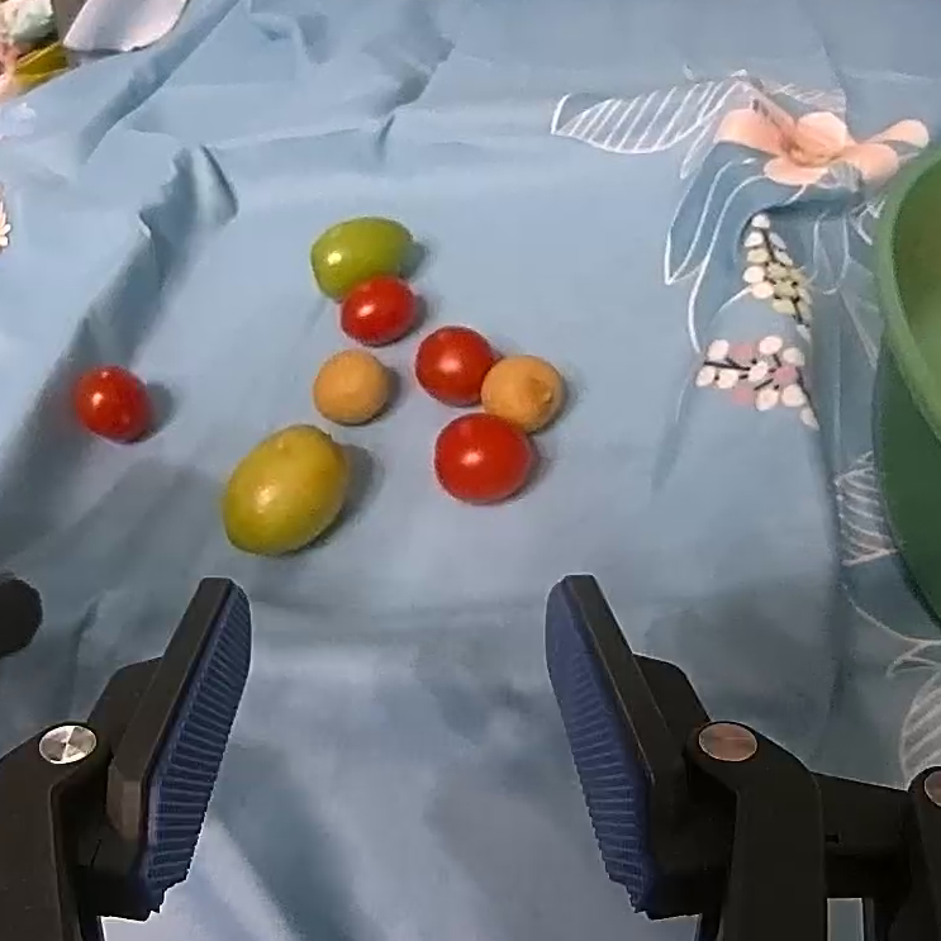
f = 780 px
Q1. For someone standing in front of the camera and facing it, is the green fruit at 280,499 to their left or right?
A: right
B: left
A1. A

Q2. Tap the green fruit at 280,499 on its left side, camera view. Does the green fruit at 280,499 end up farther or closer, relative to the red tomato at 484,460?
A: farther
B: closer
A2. B

